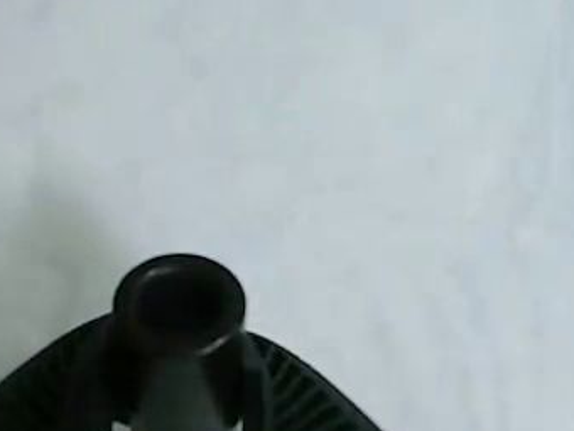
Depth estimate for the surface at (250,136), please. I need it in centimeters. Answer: 15.1
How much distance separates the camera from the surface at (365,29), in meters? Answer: 0.159
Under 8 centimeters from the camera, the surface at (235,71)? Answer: Nope
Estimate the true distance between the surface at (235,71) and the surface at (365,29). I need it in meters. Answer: 0.028
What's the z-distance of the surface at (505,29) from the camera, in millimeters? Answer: 164
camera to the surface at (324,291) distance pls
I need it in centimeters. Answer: 15.0
